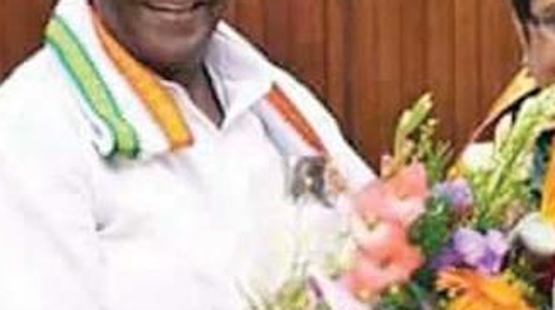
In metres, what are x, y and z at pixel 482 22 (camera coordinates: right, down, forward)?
(0.64, -0.41, 5.95)

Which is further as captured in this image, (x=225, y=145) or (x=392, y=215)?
(x=225, y=145)

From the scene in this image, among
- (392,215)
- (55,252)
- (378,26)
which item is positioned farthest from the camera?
(378,26)

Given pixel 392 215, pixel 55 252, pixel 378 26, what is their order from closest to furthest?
pixel 392 215
pixel 55 252
pixel 378 26

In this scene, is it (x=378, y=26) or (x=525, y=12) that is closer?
(x=525, y=12)

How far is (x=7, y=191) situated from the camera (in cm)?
169

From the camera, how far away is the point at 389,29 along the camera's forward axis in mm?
6028

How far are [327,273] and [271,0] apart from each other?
15.6 feet

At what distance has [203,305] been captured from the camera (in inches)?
68.0

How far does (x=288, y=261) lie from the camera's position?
1.44m

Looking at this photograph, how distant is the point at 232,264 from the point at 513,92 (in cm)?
30

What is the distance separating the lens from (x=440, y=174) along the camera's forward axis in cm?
143

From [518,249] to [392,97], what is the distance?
4.71 meters

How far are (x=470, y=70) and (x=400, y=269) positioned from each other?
4660mm

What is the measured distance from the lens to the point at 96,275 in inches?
66.5

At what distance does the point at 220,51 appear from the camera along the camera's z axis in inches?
76.1

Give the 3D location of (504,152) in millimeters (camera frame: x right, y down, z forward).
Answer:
(168, -2, 1408)

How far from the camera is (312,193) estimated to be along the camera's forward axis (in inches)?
69.5

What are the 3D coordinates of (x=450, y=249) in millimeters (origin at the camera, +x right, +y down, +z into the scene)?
(123, 67, 1361)

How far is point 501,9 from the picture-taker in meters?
5.91

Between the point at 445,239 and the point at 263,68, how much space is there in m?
0.60

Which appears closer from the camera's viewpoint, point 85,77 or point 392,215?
point 392,215
